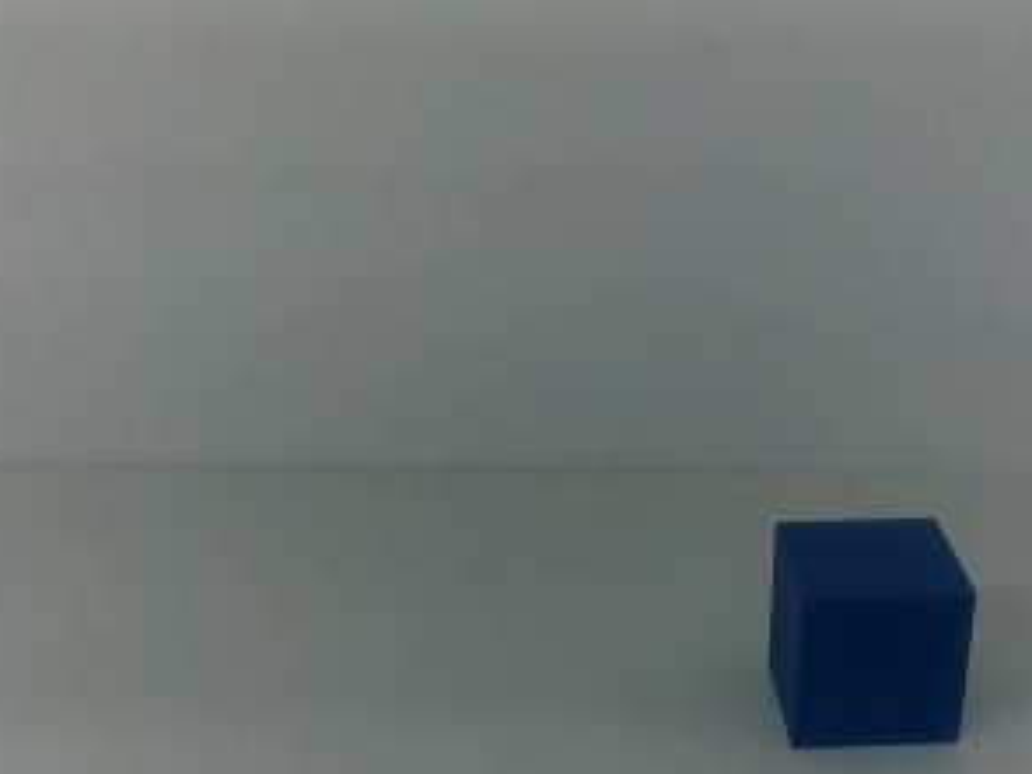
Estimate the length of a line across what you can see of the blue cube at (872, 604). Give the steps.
True size ≈ 6.9 cm
Opposite edges: (872, 520), (872, 744)
Size in the image = 744 - 520 = 224 px
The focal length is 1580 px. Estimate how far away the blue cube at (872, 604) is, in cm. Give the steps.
Depth = focal length × true size / size in the image = 1580 × 6.9 / 224 = 48.7 cm
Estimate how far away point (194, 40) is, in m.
0.574
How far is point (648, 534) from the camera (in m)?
0.602
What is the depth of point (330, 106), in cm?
58.7
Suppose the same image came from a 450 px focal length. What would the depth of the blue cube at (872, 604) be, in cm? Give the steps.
Depth = focal length × true size / size in the image = 450 × 6.9 / 224 = 13.9 cm
